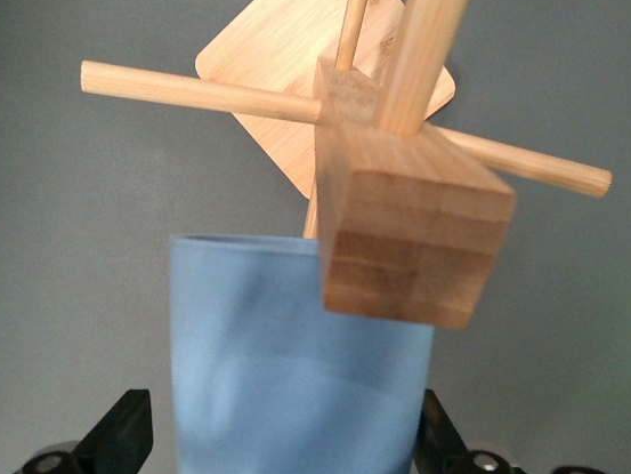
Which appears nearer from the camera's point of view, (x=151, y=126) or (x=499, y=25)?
(x=499, y=25)

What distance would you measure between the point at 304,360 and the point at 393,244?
0.048 meters

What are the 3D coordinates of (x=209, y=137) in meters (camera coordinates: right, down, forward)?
(-0.097, -0.091, 0.403)

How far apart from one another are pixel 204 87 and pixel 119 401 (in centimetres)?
10.7

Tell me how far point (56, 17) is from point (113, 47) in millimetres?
49

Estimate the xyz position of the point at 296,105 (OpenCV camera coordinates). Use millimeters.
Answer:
(-8, -50, 171)

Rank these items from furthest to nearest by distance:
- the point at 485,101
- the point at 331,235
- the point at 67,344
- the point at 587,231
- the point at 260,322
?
the point at 67,344 → the point at 587,231 → the point at 485,101 → the point at 260,322 → the point at 331,235

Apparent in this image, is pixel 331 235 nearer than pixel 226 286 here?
Yes

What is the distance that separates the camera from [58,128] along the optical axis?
1.306 feet

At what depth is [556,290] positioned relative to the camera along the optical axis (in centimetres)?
47.1

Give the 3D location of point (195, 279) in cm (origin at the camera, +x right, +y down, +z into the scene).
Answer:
(-3.1, 1.1, 11.3)

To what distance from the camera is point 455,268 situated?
76 millimetres

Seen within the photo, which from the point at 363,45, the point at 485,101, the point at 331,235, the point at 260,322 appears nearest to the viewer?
the point at 331,235

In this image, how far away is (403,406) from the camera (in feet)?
0.388

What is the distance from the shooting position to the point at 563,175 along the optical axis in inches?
6.58

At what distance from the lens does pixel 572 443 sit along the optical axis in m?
0.562

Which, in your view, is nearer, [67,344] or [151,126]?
[151,126]

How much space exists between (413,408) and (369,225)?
71 mm

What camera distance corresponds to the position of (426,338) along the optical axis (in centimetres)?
11.7

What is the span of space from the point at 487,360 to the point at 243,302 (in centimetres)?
47.1

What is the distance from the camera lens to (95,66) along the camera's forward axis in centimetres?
13.8

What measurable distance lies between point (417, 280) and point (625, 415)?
625 millimetres

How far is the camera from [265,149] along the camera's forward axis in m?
0.403
